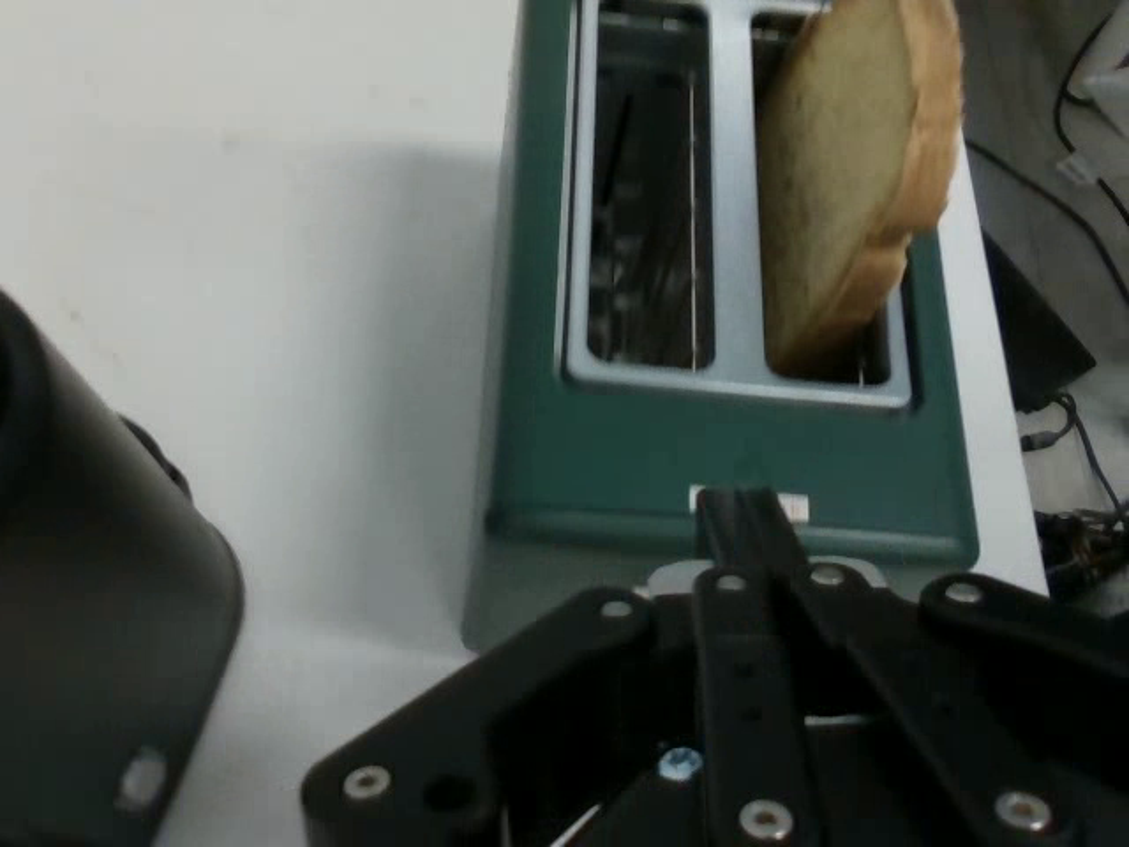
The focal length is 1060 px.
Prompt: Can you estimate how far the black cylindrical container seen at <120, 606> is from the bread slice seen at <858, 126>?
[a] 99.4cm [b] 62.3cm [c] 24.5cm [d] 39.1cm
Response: c

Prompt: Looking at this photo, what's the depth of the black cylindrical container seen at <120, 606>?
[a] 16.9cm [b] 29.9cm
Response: b

